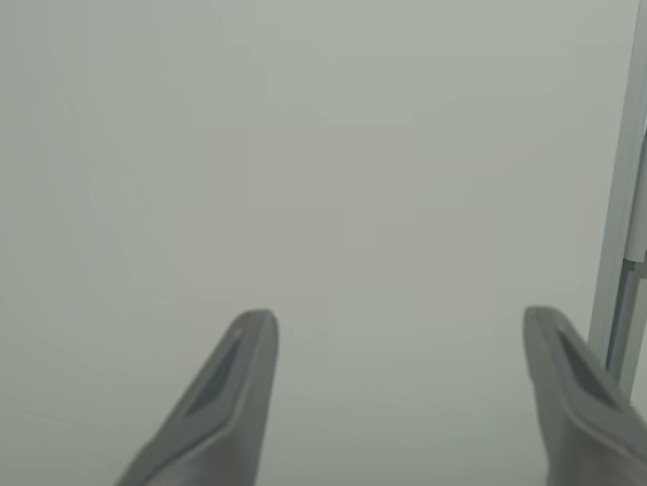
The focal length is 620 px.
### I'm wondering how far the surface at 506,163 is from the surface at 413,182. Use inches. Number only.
4.0

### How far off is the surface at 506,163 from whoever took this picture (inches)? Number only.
25.4

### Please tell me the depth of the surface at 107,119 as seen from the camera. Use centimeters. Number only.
63.5

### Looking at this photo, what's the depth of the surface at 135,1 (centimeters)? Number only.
61.2

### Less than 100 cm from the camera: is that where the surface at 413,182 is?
yes

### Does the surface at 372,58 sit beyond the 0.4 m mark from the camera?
yes

